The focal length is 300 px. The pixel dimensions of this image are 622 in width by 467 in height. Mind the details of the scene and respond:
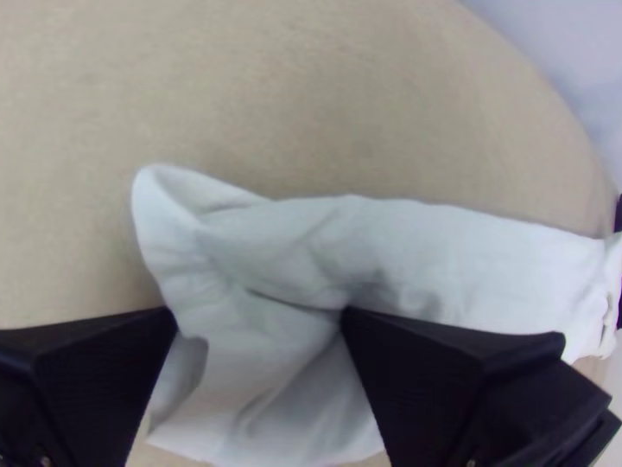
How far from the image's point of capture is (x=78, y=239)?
84mm

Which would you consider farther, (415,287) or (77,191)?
(415,287)

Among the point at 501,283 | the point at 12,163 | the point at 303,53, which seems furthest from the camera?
the point at 501,283

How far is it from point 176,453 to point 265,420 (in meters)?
0.04

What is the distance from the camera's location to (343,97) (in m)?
0.12

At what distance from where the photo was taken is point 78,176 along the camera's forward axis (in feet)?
0.28

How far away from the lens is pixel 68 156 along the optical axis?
0.08 metres

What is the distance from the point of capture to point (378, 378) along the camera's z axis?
0.272 ft

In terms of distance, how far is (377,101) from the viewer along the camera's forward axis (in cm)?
12.9

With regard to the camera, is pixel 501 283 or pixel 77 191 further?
pixel 501 283

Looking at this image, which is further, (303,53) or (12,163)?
(303,53)

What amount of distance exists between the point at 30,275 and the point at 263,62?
0.424 feet

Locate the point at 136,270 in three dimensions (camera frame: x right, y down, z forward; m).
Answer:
(-0.061, 0.013, 0.092)

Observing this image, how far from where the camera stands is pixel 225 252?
0.309 feet

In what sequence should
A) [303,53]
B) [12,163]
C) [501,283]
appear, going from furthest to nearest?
[501,283], [303,53], [12,163]

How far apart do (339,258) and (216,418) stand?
7.9 centimetres

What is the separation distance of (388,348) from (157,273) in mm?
76

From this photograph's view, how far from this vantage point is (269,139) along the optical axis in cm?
11.0

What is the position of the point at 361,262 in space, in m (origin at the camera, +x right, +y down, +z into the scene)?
(0.019, 0.011, 0.109)

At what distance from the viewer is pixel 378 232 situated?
0.11 meters

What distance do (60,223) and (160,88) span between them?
65 millimetres

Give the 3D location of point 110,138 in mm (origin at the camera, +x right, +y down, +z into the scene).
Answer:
(-73, -36, 88)

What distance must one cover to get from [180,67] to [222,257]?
0.257 feet
